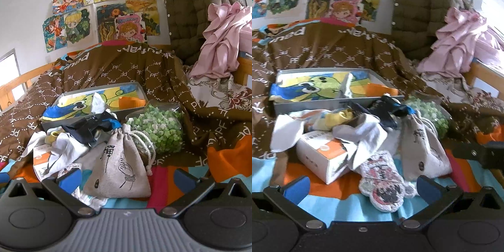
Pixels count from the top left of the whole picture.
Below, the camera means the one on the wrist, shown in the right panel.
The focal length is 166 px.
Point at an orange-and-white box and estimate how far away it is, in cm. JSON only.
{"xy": [321, 156], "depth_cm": 21.6}
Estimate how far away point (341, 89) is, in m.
0.418
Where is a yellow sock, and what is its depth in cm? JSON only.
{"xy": [338, 117], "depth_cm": 26.1}
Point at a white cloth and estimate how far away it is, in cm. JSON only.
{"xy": [363, 136], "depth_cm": 25.8}
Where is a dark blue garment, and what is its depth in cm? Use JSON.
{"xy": [387, 112], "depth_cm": 28.5}
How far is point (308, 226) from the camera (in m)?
0.057
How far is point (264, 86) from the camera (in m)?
0.389
